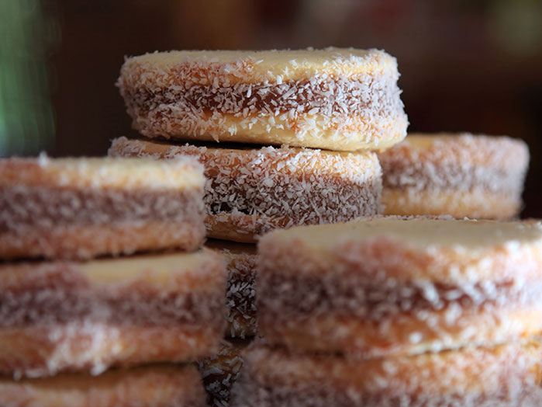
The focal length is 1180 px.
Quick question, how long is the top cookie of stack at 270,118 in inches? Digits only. 2.1
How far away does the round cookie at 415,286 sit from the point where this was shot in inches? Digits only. 7.7
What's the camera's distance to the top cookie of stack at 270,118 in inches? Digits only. 9.1
